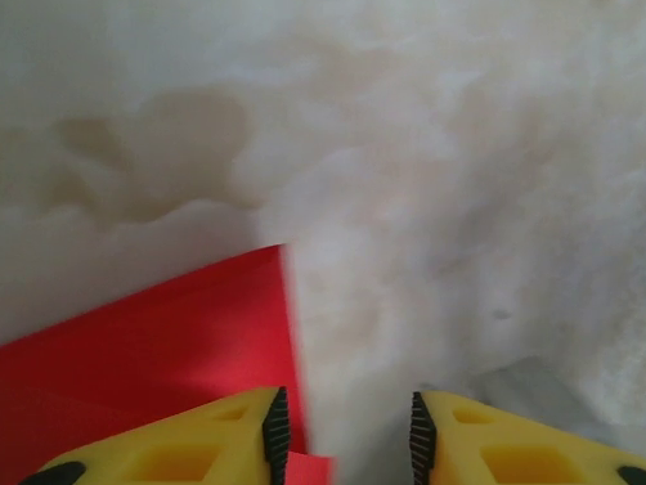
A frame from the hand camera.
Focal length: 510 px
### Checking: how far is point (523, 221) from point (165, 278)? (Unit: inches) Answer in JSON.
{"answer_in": 6.2}

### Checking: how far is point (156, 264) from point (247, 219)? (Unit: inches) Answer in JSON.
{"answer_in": 0.9}

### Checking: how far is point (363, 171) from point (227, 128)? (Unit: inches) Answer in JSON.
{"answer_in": 1.8}

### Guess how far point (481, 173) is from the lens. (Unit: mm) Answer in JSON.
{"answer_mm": 183}

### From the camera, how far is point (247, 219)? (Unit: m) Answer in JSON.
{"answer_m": 0.120}

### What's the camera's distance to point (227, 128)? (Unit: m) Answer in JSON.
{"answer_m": 0.111}

